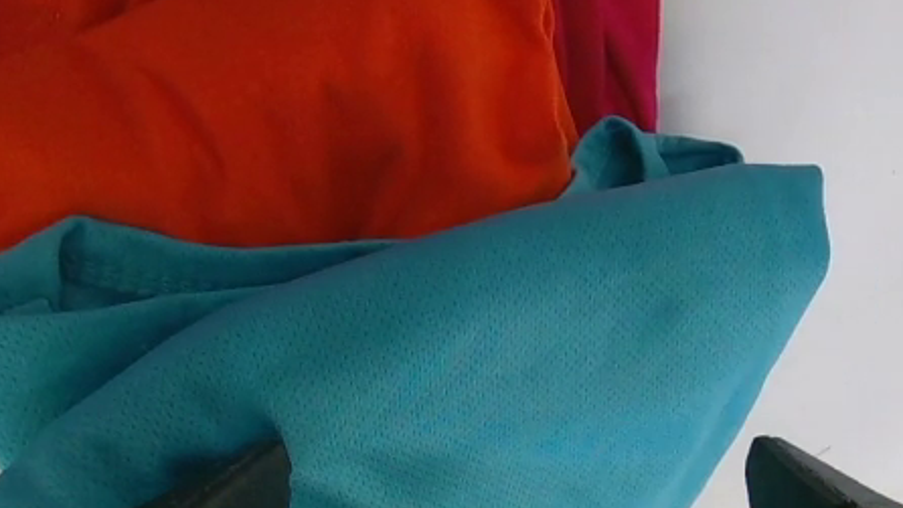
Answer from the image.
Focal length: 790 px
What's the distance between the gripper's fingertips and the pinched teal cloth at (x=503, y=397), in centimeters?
about 1.2cm
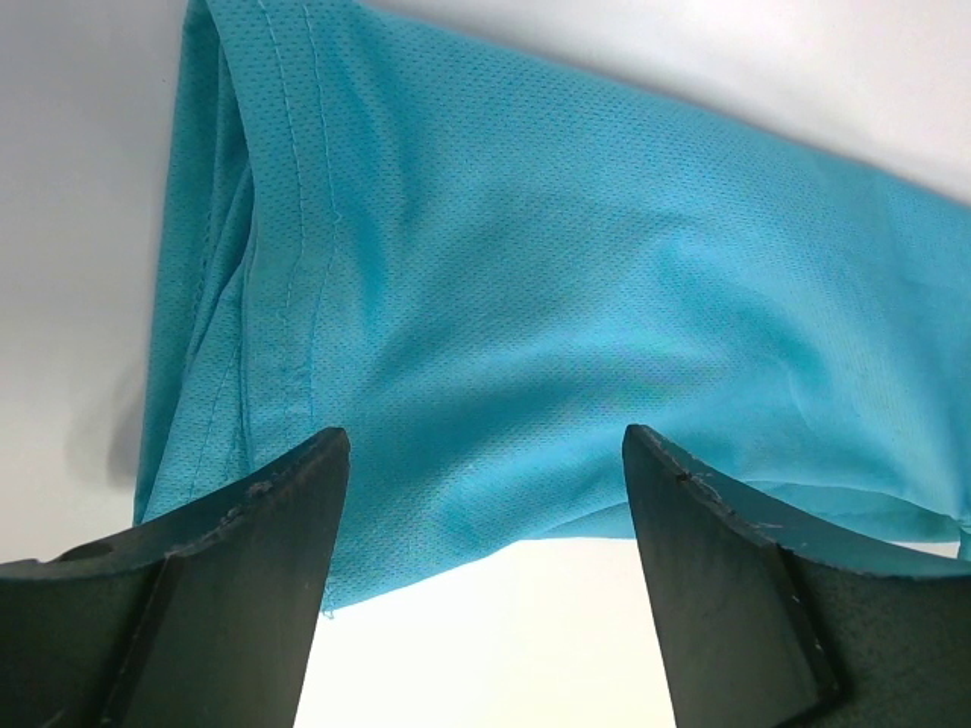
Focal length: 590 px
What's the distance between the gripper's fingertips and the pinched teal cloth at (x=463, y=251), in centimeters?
about 5.2cm
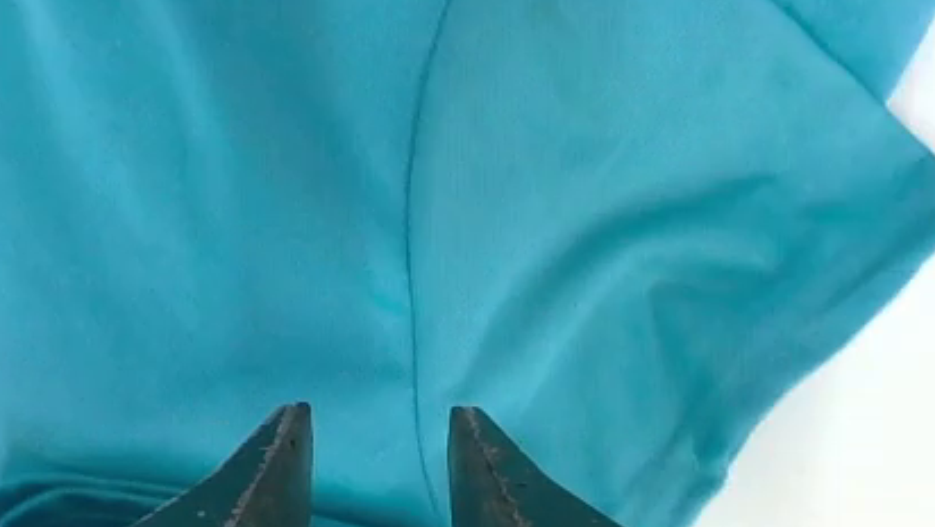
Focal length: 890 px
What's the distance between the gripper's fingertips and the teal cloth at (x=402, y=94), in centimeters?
about 8.5cm
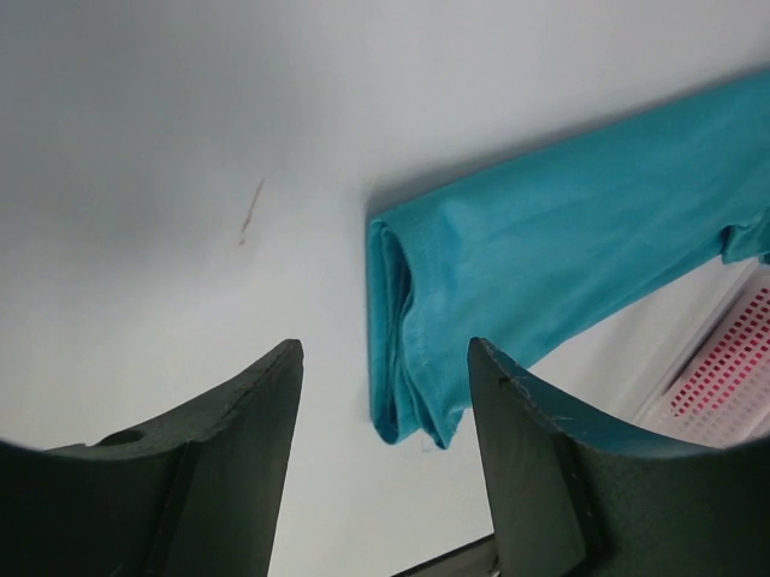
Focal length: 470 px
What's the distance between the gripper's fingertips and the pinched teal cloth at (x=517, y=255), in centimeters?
about 12.7cm
